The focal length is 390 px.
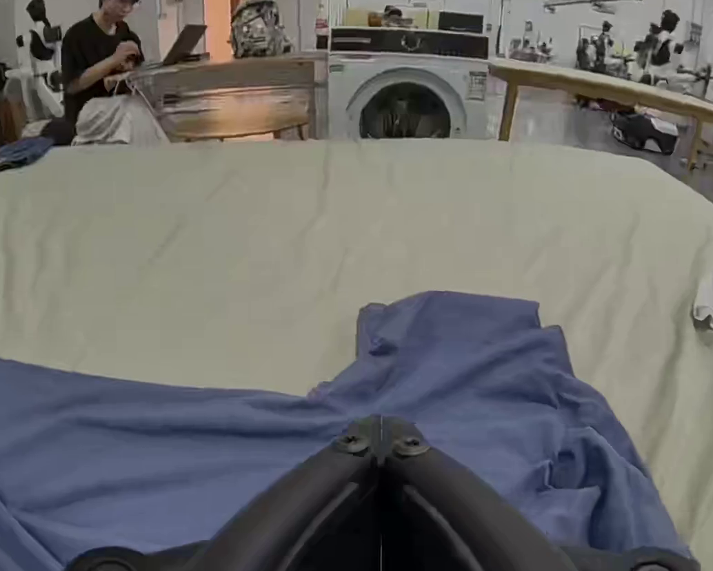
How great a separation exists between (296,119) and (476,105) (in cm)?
79.0

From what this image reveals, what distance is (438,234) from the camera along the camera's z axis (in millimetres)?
493

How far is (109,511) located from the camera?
0.209 m

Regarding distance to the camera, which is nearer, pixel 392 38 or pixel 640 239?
pixel 640 239

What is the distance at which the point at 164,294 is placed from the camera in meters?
0.396

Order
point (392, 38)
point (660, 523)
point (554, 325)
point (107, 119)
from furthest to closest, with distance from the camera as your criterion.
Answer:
point (107, 119), point (392, 38), point (554, 325), point (660, 523)

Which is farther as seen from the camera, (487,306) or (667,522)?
(487,306)

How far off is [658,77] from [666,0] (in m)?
2.719

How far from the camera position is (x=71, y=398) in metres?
0.277

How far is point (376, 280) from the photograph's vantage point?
419mm

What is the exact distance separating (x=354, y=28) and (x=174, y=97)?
2.840ft

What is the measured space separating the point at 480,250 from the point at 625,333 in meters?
0.200

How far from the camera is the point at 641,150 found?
3.195 meters

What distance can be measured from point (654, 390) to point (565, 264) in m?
0.203

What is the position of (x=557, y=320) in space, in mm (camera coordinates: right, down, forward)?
(198, 38, 356)

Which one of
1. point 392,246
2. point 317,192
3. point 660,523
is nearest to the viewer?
point 660,523

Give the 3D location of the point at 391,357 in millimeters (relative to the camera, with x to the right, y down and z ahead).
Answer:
(29, 61, 328)

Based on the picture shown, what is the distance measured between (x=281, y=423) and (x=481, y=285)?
0.251 metres

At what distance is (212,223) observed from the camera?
0.525 meters

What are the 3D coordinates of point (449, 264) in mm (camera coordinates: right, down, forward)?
(106, -23, 439)

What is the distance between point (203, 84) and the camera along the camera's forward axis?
1415mm

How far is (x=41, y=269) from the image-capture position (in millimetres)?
423

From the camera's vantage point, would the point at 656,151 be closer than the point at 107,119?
No
